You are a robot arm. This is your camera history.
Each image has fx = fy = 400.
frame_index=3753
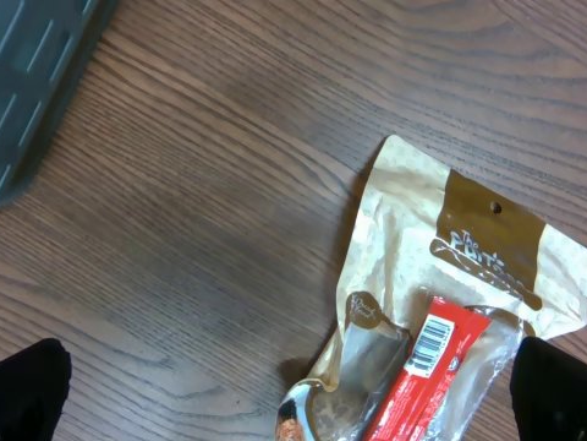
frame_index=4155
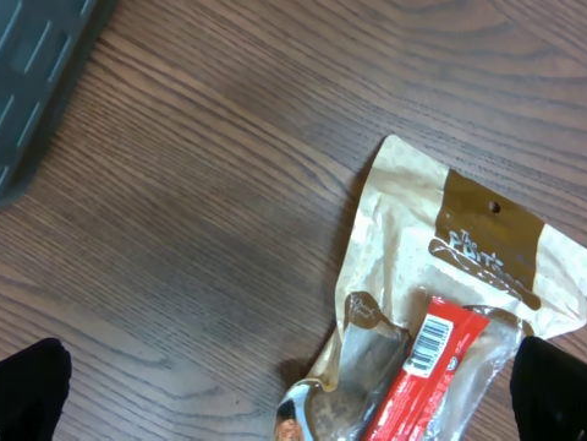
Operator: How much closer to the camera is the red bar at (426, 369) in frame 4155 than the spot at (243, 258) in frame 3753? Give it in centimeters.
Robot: 3.9 centimetres.
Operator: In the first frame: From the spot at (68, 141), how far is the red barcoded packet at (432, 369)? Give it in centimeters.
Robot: 24.8 centimetres.
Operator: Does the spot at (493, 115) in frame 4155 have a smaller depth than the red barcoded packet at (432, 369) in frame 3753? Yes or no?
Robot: No.
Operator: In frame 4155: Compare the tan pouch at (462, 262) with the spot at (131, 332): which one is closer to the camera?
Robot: The tan pouch at (462, 262).
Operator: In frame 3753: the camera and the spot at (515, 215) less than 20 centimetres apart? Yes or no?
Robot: No.
